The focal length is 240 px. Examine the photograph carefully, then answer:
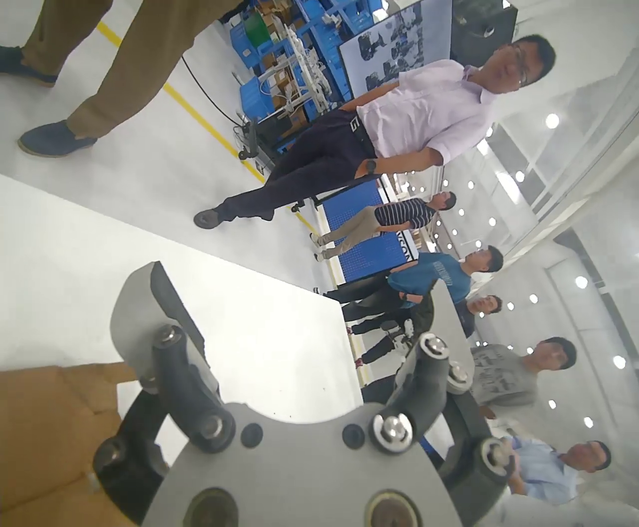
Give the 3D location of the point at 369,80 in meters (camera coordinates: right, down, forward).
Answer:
(0.509, -1.483, 1.828)

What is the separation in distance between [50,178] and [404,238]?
3445 mm

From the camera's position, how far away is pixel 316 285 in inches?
105.34

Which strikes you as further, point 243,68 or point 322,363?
point 243,68

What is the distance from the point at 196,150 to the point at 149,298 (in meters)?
1.692

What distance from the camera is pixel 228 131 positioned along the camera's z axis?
198.4cm

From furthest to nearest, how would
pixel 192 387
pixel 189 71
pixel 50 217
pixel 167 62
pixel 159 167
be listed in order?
pixel 189 71, pixel 159 167, pixel 167 62, pixel 50 217, pixel 192 387

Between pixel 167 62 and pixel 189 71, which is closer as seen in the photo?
pixel 167 62

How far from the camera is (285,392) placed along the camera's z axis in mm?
433

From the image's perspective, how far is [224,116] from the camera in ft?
6.564

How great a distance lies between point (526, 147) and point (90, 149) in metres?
4.981

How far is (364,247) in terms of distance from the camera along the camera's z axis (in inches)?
138.52

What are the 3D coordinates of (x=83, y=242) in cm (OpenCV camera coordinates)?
(-19.2, -2.2, 19.6)

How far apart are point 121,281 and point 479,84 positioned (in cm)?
155.9

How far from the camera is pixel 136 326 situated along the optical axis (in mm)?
82

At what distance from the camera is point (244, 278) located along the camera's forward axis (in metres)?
0.424

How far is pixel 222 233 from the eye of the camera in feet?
4.714

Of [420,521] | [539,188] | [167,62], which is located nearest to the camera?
[420,521]

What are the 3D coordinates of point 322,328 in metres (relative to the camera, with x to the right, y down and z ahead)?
(0.052, 0.181, 0.720)

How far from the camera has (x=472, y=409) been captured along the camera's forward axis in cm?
7.4

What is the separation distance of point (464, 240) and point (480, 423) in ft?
20.662

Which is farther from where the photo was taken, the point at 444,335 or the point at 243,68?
the point at 243,68

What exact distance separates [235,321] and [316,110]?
2.703 meters
